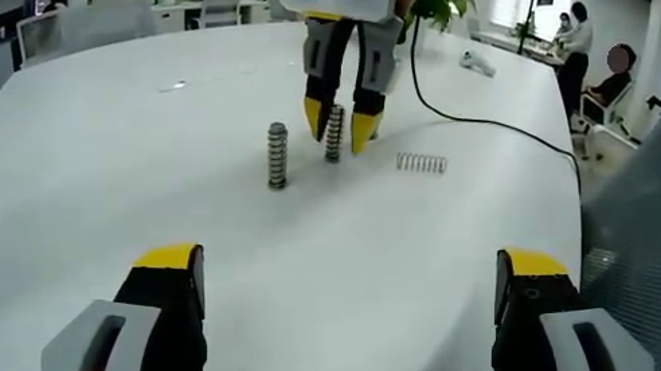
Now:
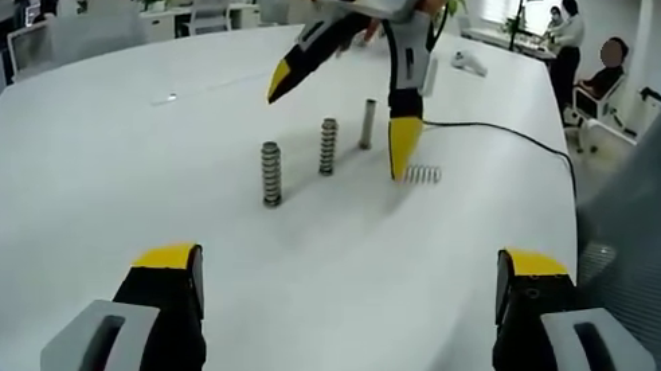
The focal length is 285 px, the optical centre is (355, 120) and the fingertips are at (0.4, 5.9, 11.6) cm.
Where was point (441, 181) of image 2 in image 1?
[446, 172]
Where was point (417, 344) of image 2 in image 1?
[417, 336]
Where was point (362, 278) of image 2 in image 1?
[364, 265]
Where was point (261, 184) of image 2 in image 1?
[266, 166]
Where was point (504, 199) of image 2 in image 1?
[509, 194]
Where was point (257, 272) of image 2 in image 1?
[259, 255]
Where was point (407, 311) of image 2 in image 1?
[408, 301]
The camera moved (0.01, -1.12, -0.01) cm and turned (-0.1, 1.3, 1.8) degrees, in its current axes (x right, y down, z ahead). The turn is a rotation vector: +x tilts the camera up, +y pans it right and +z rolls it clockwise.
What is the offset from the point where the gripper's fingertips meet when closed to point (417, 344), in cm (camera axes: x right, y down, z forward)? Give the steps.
Match in image 1: (417, 336)
Lens distortion: too large to triangulate
Estimated depth ≈ 12.8 cm
Right of the camera ≈ 3.7 cm
Down from the camera ≈ 13.4 cm
From the fingertips = (right, down, depth) − fingertips = (3.7, 13.4, 12.8) − (0.4, 5.9, 11.6) = (3.3, 7.5, 1.2) cm
Between the fingers? no
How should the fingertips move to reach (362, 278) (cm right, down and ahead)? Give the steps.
Match in image 1: (364, 265)
Lens distortion: too large to triangulate
Estimated depth ≈ 17.3 cm
Right of the camera ≈ 0.4 cm
Down from the camera ≈ 10.8 cm
From the fingertips = (right, down, depth) − fingertips = (0.4, 10.8, 17.3) − (0.4, 5.9, 11.6) = (0.0, 4.9, 5.7) cm
Between the fingers? no
